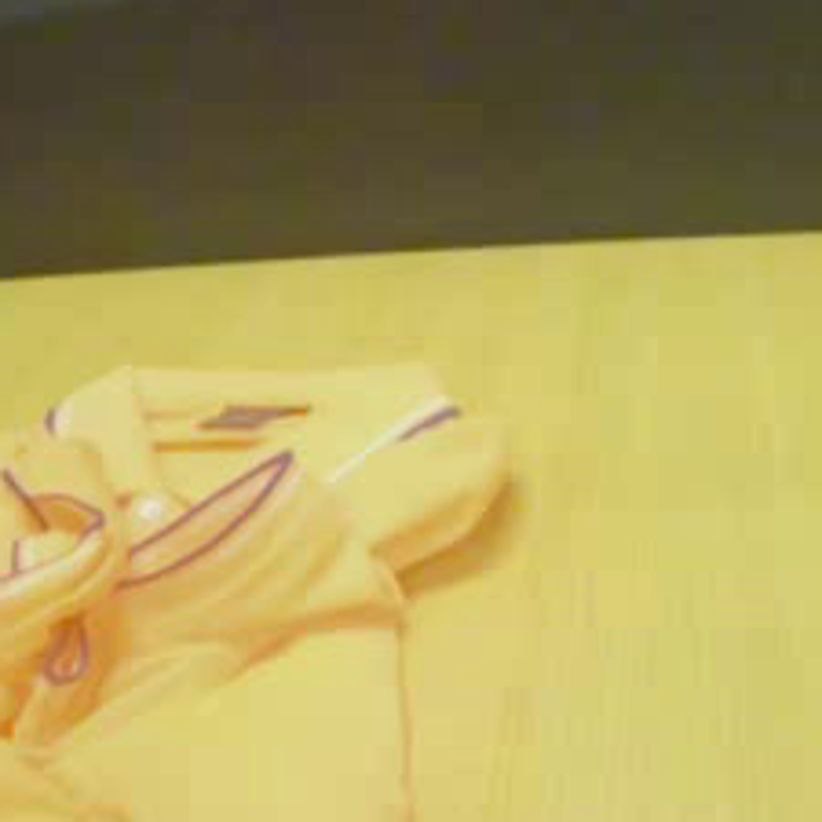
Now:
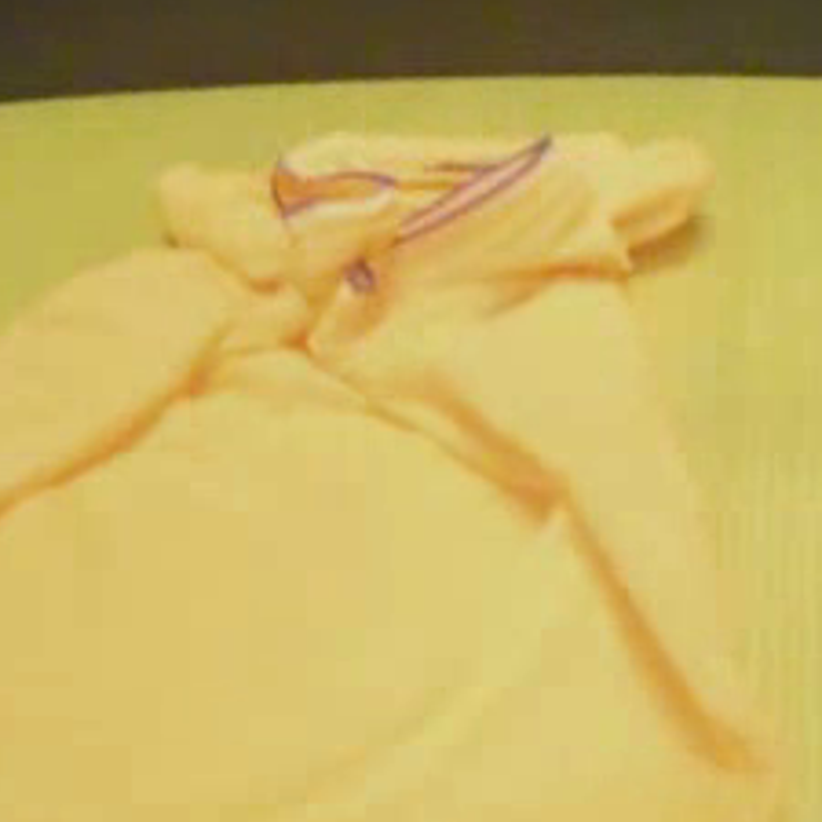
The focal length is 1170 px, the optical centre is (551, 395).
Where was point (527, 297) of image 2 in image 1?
[282, 647]
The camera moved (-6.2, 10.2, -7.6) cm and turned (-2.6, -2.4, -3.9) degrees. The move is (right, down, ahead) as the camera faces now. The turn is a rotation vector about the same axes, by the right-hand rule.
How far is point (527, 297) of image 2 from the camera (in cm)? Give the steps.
Same point in image 1: (282, 647)
Lens distortion: too large to triangulate
Depth ≈ 40.8 cm
